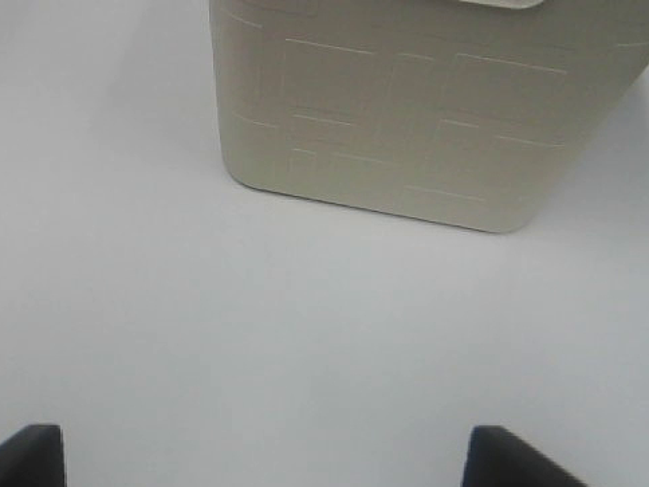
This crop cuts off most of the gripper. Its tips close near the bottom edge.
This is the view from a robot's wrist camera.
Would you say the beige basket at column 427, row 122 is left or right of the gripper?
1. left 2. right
2. right
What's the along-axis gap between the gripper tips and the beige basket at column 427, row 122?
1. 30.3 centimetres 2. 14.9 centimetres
1. 30.3 centimetres
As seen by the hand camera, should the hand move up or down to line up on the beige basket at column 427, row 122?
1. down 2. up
2. up
